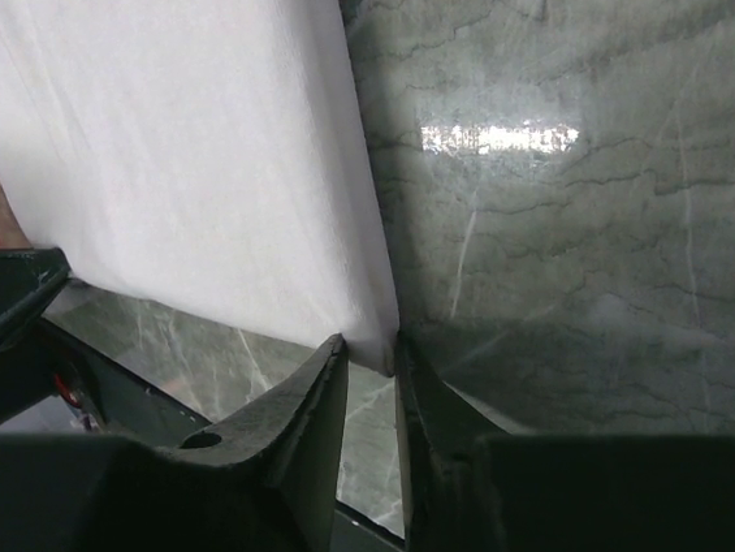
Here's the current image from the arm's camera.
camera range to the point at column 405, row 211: 12.6 cm
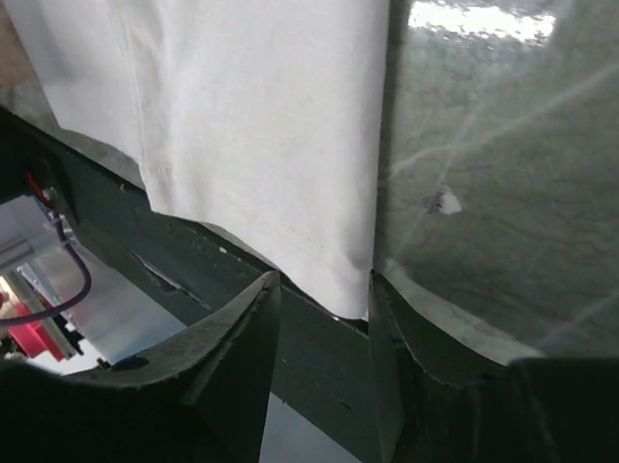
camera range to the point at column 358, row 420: 23.4 cm
